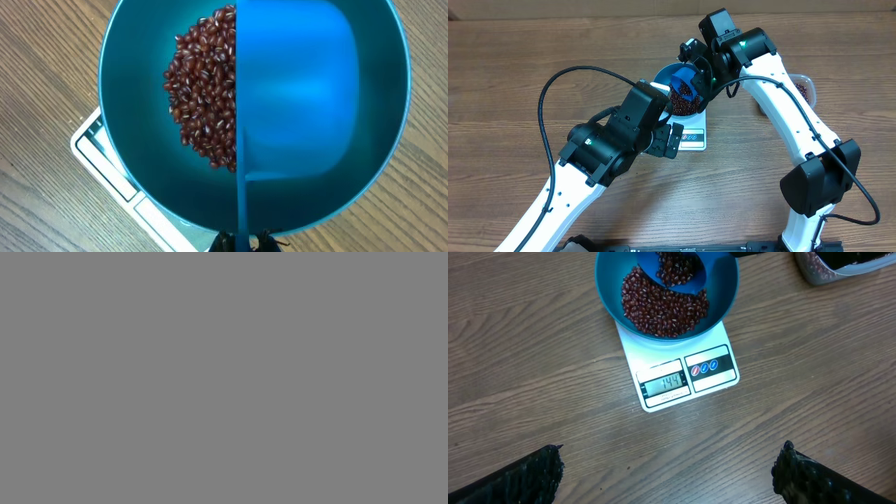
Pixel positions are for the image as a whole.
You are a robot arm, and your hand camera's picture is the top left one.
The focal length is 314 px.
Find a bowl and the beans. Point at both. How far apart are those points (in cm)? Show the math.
Bowl: at (141, 42), depth ≈ 19.7 cm
Beans: at (204, 79), depth ≈ 21.3 cm
Gap in the image plane ≈ 4.3 cm
Depth gap = 21.3 - 19.7 = 1.6 cm
Straight-line distance = √(gap in the image plane² + depth gap²) = √(4.3² + 1.6²) = 4.6 cm
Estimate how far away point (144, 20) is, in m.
0.19
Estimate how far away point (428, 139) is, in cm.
26.6
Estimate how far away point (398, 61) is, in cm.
16.5
